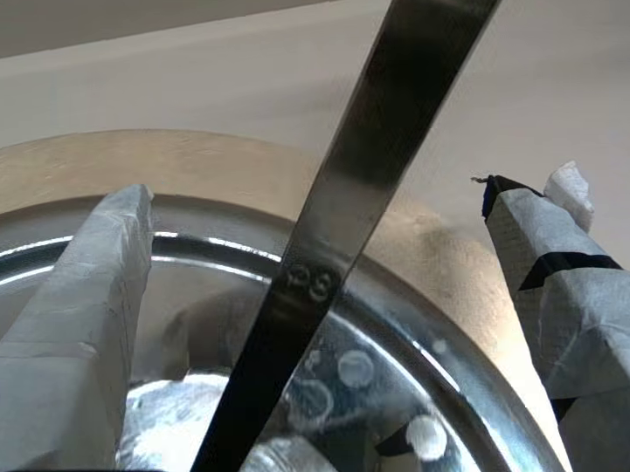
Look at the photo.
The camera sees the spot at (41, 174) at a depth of 16.5 cm.
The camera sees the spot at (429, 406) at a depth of 15.1 cm.
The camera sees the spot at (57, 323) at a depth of 7.7 cm.
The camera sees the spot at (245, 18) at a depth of 20.1 cm.
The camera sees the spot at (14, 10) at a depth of 17.0 cm.
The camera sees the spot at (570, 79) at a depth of 20.3 cm.
